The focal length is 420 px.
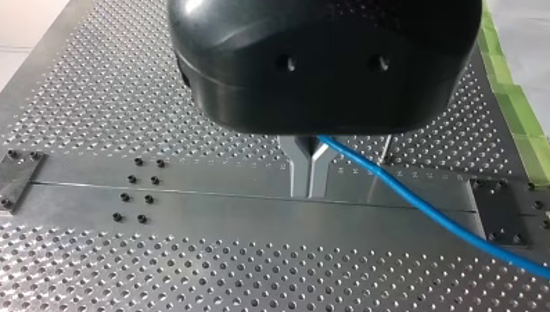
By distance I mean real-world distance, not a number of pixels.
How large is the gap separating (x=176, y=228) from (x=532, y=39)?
74.5 cm

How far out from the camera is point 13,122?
0.626 meters

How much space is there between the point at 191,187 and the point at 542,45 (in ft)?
2.314

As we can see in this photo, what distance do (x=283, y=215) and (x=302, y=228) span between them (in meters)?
0.030

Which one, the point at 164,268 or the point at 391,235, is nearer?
the point at 164,268

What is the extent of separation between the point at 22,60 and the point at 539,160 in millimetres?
836

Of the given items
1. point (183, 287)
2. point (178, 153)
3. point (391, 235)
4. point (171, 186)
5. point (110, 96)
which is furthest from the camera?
point (110, 96)

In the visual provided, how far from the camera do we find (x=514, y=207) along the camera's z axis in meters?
0.535

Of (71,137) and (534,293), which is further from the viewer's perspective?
(71,137)

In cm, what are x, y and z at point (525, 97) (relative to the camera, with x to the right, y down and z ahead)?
(40.4, -9.4, 68.2)

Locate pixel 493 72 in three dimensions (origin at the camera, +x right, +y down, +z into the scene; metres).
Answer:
(0.374, -0.142, 0.725)

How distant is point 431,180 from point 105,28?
63.3cm

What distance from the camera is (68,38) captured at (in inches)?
30.38

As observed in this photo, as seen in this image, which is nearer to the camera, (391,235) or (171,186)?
(391,235)

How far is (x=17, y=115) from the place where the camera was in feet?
2.088

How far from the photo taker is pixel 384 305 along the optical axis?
1.471 ft

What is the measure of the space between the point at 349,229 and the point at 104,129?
0.379 m

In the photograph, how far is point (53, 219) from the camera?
0.515 m

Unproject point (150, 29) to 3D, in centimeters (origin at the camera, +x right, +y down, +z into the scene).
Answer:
(-23.2, -23.5, 79.4)

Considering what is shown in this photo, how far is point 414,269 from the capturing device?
477 millimetres

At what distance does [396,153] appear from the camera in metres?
0.596

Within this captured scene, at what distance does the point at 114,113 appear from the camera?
0.643 meters

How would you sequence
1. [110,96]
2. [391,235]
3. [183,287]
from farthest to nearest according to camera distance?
[110,96] → [391,235] → [183,287]
